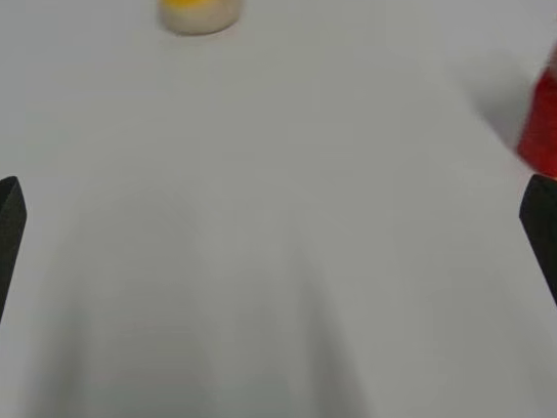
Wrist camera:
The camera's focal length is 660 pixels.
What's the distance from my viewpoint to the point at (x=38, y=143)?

0.397 metres.

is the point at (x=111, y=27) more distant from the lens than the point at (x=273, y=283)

Yes.

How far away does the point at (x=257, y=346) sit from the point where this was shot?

0.282 metres.

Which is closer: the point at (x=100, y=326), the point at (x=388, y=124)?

The point at (x=100, y=326).

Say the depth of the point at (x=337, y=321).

0.290 metres.

